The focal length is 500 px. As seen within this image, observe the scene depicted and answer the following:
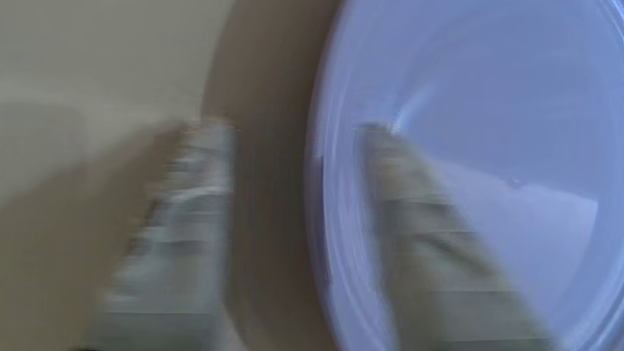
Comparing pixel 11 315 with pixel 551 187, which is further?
pixel 551 187

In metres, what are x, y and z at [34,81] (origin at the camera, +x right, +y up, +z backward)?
(-0.061, 0.021, -0.104)

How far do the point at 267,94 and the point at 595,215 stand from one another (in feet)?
0.550

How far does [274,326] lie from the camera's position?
147mm

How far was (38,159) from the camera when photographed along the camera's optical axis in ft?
0.345

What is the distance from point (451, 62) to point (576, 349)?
13.1 cm

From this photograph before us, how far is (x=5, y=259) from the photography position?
103mm

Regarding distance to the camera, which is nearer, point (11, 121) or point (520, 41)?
point (11, 121)

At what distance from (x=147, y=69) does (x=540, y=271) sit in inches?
7.12

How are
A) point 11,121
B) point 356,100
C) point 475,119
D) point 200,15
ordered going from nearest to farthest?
point 11,121
point 200,15
point 356,100
point 475,119

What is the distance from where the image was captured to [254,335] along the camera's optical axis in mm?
143

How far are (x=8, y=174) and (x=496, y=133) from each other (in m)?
0.174

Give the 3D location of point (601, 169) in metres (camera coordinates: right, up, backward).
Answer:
(0.125, 0.003, -0.230)

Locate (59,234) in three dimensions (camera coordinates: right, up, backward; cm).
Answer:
(-5.7, -1.3, -10.9)

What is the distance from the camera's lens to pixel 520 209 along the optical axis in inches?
8.40

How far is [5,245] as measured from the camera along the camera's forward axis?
0.103 meters

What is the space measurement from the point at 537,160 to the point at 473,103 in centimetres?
4.1

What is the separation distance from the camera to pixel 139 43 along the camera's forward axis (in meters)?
0.116

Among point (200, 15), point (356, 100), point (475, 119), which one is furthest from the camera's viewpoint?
point (475, 119)

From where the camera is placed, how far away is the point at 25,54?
102 millimetres

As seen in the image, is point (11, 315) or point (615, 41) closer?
point (11, 315)

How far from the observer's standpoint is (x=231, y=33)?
13.2 cm

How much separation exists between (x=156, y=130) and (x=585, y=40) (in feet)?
0.607
